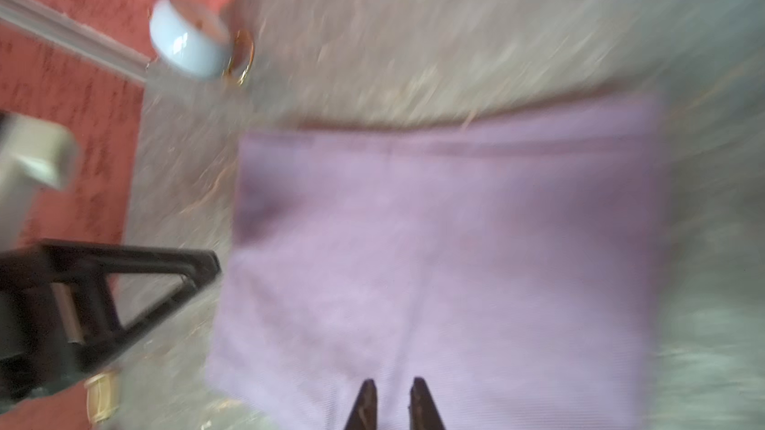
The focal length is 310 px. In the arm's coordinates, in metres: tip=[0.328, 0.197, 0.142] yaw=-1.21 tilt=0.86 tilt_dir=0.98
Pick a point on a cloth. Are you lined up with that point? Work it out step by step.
Cloth: at (454, 242)
Where the gripper would land, going straight down: (496, 342)
Gap right in the picture ≈ -0.024 m
Gap up in the picture ≈ 0.062 m
Picture right, in the arm's axes = (cos(yaw), sin(yaw)) = (cos(-1.21), sin(-1.21)) = (0.353, -0.936)
Picture up, in the arm's axes = (-sin(yaw), cos(yaw)) = (0.936, 0.353)
Move = gap right × picture right + gap up × picture up = -0.024 × (0.353, -0.936) + 0.062 × (0.936, 0.353) = (0.050, 0.044) m
New position = tip + move = (0.328, 0.197) + (0.050, 0.044) = (0.378, 0.241) m
Length of the move = √(0.050² + 0.044²) = 0.067 m
Lined up (within 0.02 m)? 0.067 ≥ 0.02, so no
